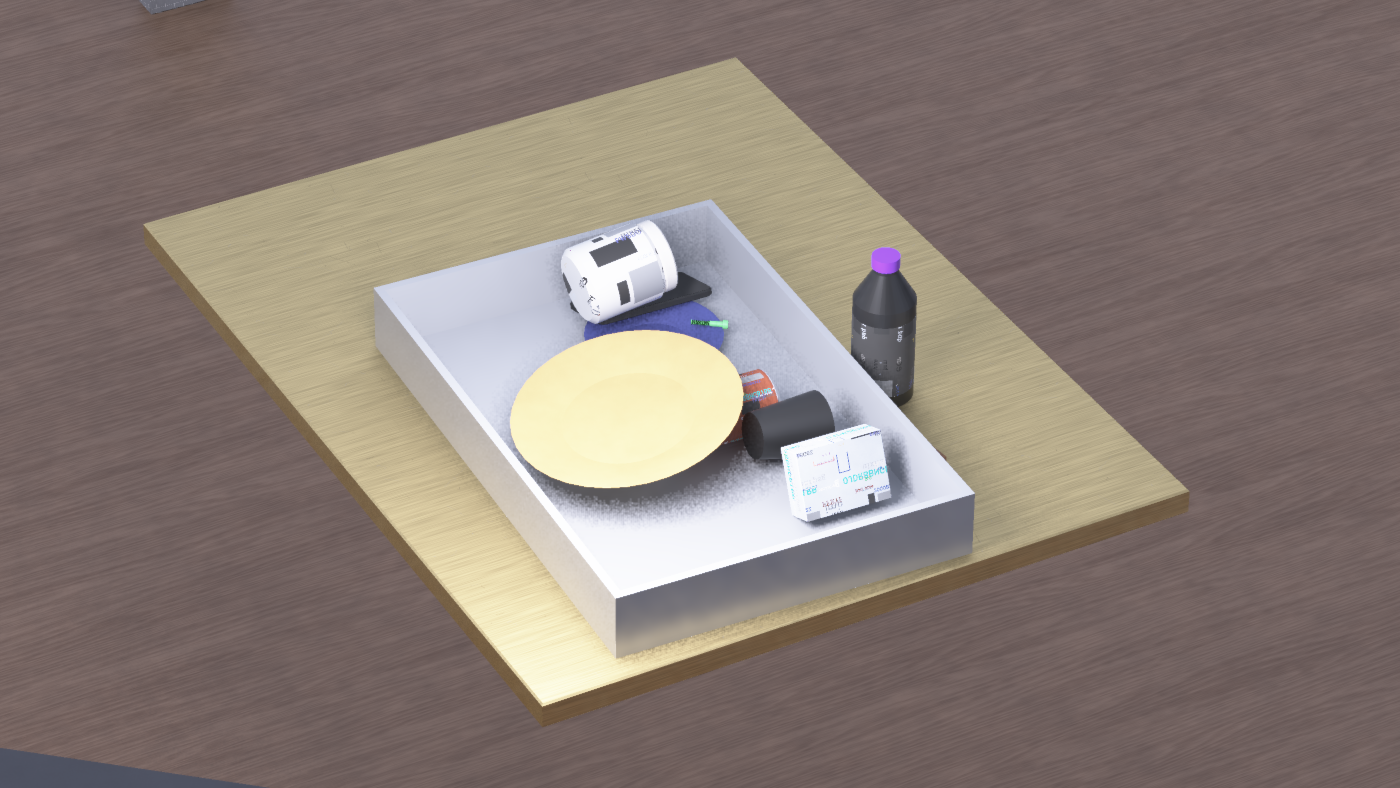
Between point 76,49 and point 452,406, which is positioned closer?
point 452,406

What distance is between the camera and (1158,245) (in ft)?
23.63

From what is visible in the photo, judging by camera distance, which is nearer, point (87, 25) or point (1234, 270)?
point (1234, 270)

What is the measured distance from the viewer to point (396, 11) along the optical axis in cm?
770.2

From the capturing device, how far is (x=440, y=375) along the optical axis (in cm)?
535.3

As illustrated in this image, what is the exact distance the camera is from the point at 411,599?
6528 mm

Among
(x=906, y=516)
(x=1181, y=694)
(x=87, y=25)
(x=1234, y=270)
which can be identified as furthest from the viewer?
(x=87, y=25)

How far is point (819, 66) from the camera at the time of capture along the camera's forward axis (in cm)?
758.3

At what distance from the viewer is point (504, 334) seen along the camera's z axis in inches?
218.03

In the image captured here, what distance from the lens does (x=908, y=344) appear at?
5.40 m

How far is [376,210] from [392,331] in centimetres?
31.4

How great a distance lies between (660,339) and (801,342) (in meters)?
0.18

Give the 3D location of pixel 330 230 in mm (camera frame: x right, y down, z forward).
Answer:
(-409, -181, 5706)

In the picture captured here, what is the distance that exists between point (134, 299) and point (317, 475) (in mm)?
491

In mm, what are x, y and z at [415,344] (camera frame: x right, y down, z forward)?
(-298, -52, 5401)

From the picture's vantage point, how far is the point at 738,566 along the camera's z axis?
5.09 meters

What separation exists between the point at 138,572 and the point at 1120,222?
60.81 inches
